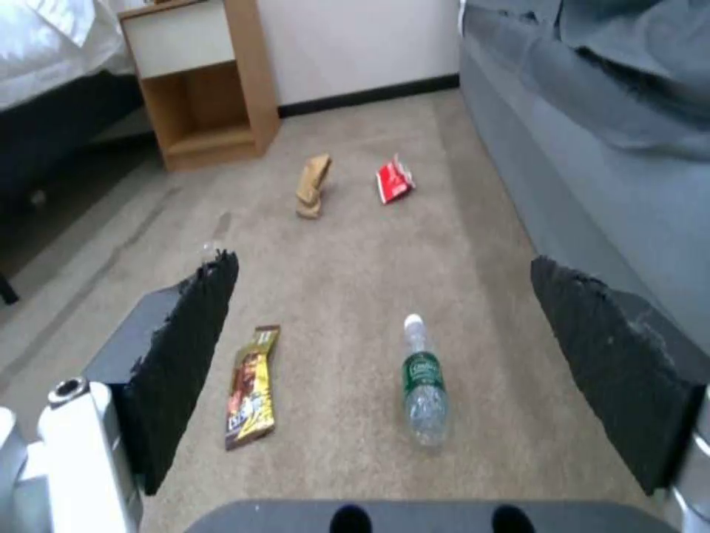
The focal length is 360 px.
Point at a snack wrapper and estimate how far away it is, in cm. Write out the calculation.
Position in the image: (251, 387)
Edges: (249, 441), (254, 339)
Size in the image = √((254 − 249)² + (441 − 339)²) = 102 px
True size ≈ 16.6 cm
Depth = focal length × true size / size in the image = 360 × 16.6 / 102 = 58.6 cm
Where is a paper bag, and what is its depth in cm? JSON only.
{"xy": [311, 185], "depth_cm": 99.6}
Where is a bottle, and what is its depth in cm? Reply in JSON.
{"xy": [424, 383], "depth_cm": 48.7}
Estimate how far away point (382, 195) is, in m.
1.022
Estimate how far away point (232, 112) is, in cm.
167.6
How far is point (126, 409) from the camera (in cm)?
6.7
